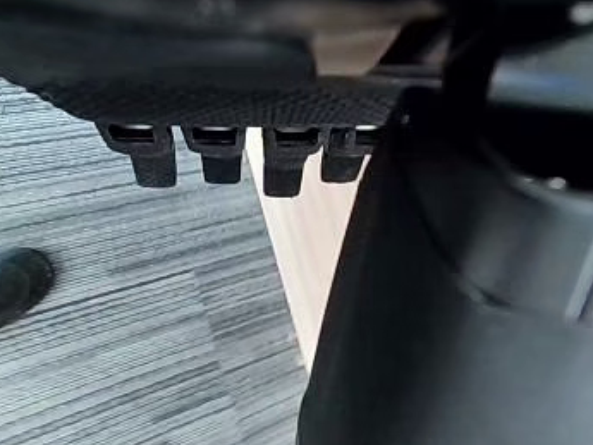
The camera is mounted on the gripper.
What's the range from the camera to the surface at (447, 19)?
Approx. 4.9 cm.
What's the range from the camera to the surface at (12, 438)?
Approx. 50.9 cm.
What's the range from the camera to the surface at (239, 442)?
Approx. 63.6 cm.
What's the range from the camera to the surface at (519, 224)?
Approx. 4.4 cm.
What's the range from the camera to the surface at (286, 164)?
Approx. 12.9 cm.
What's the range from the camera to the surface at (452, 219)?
Approx. 4.7 cm.
